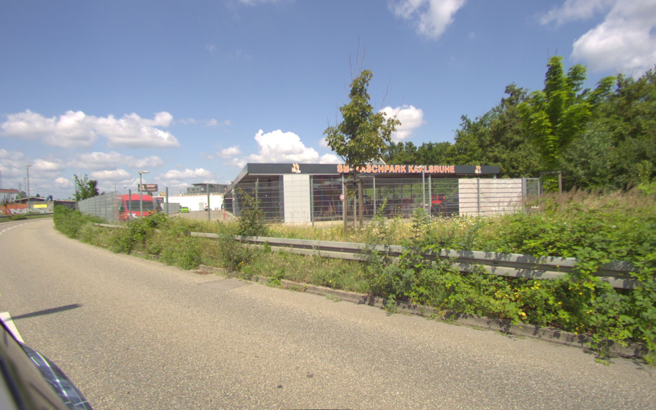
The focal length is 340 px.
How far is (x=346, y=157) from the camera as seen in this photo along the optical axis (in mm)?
9573

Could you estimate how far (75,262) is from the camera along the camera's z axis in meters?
10.3

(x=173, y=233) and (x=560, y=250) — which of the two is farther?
(x=173, y=233)

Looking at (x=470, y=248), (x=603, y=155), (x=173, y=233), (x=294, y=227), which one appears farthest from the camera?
(x=603, y=155)

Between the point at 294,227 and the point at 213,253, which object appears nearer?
the point at 213,253

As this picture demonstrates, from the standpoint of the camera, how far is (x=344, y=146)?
31.3ft

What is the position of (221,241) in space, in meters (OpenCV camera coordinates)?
(-2.37, 0.86, 8.00)

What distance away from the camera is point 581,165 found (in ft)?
80.1

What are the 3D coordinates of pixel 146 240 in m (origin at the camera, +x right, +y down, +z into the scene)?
(-5.84, 1.17, 11.25)

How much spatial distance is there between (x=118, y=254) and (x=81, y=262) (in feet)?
6.20

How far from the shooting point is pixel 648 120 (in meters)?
26.1

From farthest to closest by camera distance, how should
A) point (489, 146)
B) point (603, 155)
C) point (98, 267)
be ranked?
point (489, 146), point (603, 155), point (98, 267)

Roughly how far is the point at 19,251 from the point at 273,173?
12438mm

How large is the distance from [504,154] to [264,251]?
30.9 m

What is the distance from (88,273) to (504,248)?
9105mm

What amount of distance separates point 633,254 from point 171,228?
11787mm

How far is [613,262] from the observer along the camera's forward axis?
3.85 metres

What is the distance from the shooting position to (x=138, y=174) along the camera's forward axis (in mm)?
16849

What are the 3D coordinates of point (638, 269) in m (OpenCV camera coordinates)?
(3.43, 0.69, 3.71)

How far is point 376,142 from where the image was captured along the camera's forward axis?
28.6 ft

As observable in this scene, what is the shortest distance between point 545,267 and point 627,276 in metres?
0.78

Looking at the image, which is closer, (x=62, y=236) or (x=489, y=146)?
(x=62, y=236)

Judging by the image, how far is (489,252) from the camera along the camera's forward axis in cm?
477
